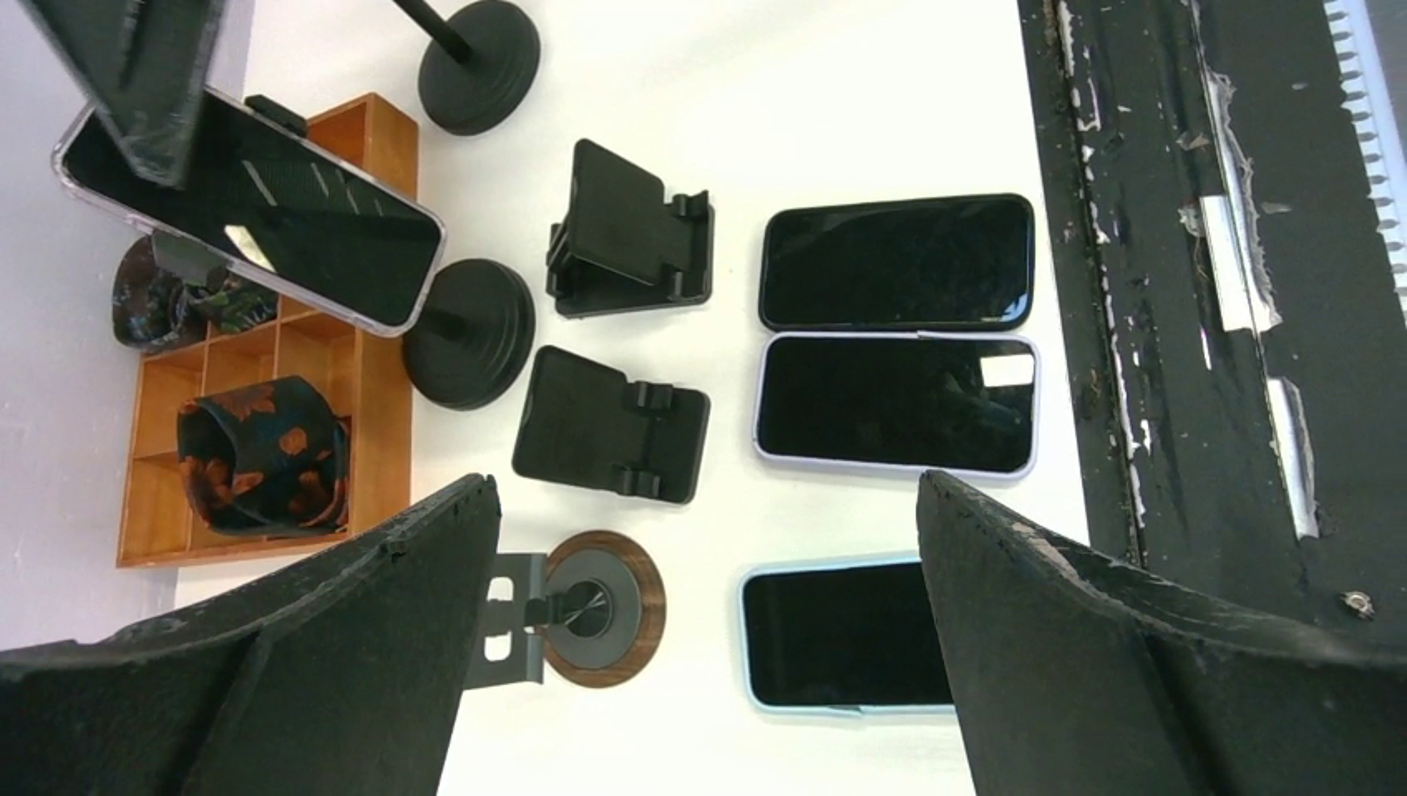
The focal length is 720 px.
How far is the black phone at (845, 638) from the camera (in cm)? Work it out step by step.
Real size ≈ 7.3 cm
Edge pixels: (841, 562), (850, 708)
Size in the image = √((850 − 841)² + (708 − 562)²) = 146 px
Depth = focal length × real size / size in the image = 720 × 7.3 / 146 = 36.0 cm
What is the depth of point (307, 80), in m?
0.669
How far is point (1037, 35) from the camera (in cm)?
40.5
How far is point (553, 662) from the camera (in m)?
0.443
